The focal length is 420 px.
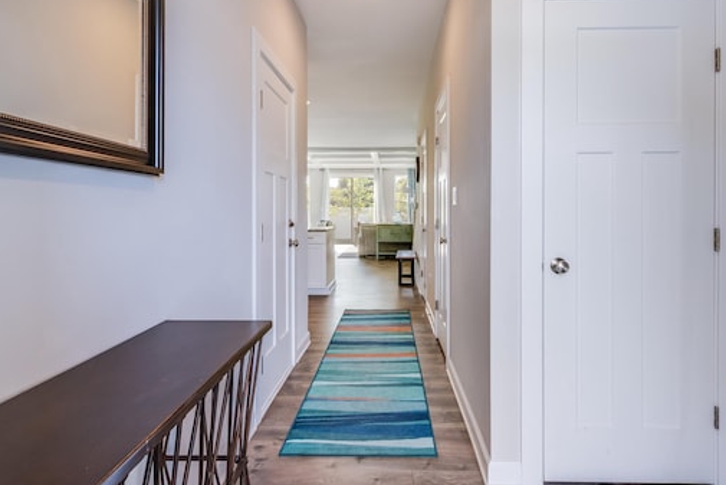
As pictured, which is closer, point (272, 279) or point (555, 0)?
point (555, 0)

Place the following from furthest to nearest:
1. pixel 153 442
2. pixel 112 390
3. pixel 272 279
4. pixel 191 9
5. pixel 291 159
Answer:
pixel 291 159, pixel 272 279, pixel 191 9, pixel 112 390, pixel 153 442

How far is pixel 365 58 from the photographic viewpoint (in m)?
3.98

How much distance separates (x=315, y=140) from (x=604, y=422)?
7.51m

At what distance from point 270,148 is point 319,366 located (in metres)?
1.54

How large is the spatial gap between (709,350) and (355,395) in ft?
5.80

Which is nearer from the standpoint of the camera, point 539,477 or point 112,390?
point 112,390

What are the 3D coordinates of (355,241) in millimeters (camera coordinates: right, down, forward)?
(-177, -68, 11997)

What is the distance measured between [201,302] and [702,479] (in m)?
2.08

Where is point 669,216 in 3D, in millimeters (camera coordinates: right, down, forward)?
(1224, -105, 1605)

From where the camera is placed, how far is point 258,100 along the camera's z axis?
219 cm

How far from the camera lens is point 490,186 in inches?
64.1

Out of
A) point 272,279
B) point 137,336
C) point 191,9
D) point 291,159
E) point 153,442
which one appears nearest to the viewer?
point 153,442

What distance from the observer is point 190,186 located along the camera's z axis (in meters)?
1.51

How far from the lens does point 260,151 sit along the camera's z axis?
227 centimetres

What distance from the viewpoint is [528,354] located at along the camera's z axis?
1.65m

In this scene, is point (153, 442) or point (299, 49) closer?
point (153, 442)

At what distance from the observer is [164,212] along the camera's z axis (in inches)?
52.9

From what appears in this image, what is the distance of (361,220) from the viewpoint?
39.5ft

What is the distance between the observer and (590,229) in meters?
1.63

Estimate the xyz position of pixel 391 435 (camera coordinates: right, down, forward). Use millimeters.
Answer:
(147, 935, 2112)

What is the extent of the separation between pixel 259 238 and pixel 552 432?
1617 millimetres

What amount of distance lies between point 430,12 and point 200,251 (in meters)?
2.51
